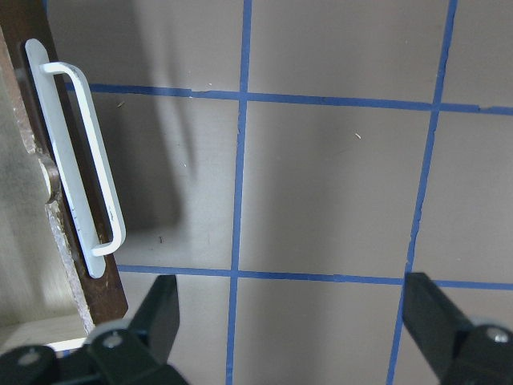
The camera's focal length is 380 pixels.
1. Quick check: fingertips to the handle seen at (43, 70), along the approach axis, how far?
About 16.0 cm, forward only.
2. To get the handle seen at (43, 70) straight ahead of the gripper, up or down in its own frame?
Go up.
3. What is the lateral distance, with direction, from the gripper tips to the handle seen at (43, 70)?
About 19.1 cm left.
